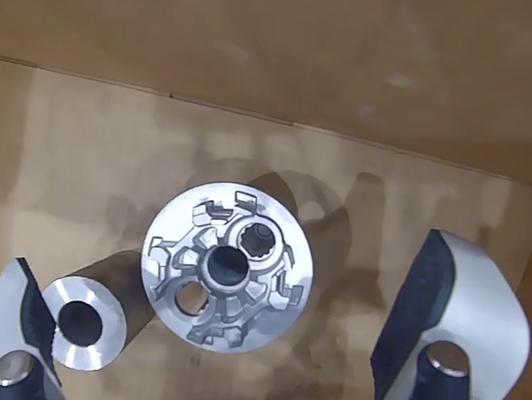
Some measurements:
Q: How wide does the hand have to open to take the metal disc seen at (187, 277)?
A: about 2.2 inches
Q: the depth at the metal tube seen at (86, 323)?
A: about 5.9 inches
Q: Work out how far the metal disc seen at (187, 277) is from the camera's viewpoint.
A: about 5.0 inches
